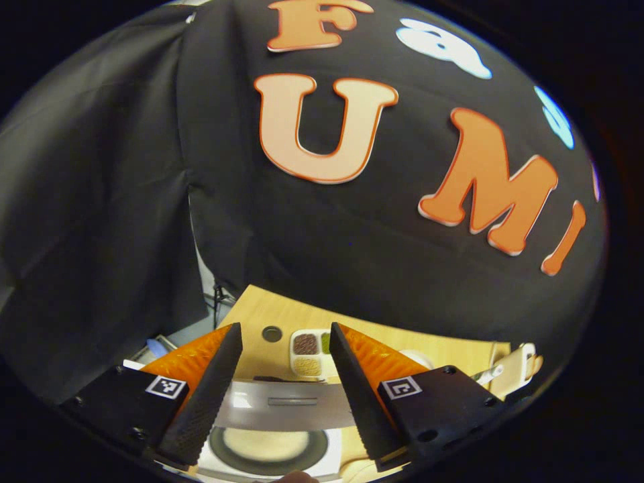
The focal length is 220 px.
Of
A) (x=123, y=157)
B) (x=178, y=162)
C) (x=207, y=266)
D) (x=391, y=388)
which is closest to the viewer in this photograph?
(x=391, y=388)

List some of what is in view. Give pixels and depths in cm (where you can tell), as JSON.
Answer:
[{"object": "divided dish", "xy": [310, 350], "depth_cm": 50.7}, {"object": "table", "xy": [251, 314], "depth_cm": 57.8}, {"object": "rice cooker", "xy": [272, 455]}, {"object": "raised lid", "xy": [291, 406]}]

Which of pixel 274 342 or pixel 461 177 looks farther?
pixel 274 342

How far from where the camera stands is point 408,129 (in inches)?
14.39

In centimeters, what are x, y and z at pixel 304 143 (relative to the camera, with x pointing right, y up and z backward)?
(-3.3, 26.5, -46.5)

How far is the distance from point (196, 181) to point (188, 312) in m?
0.810

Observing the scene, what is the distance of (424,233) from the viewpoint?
0.485 m

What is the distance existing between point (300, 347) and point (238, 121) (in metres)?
0.736

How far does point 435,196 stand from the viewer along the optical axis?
1.401 feet

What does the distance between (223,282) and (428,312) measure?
0.929 m

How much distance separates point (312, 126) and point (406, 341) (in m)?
0.725

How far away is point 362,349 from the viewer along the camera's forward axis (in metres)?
0.115

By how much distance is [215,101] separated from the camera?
1.504ft

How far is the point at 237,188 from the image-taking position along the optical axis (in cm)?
63.0

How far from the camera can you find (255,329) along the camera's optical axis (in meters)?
0.538

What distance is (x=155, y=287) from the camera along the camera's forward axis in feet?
2.112

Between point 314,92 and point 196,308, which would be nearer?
point 314,92

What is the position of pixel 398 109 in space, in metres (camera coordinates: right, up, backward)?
(0.173, 0.305, -0.346)
